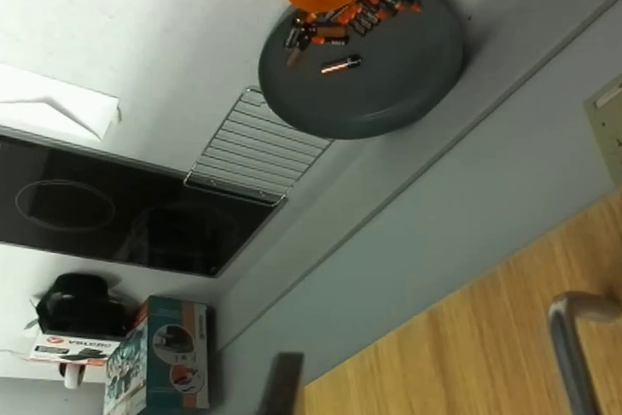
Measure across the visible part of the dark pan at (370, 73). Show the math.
Actual span ≈ 25.9 cm
Edge pixels: (259, 84), (463, 54)
Apparent span = √((463 − 259)² + (84 − 54)²) = 206 px
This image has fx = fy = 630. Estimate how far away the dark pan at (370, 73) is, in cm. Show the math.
Depth = focal length × actual span / apparent span = 630 × 25.9 / 206 = 79.2 cm
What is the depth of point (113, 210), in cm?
102.3
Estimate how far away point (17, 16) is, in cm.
68.3
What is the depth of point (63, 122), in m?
0.833
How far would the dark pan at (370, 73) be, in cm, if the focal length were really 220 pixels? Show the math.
Depth = focal length × actual span / apparent span = 220 × 25.9 / 206 = 27.7 cm
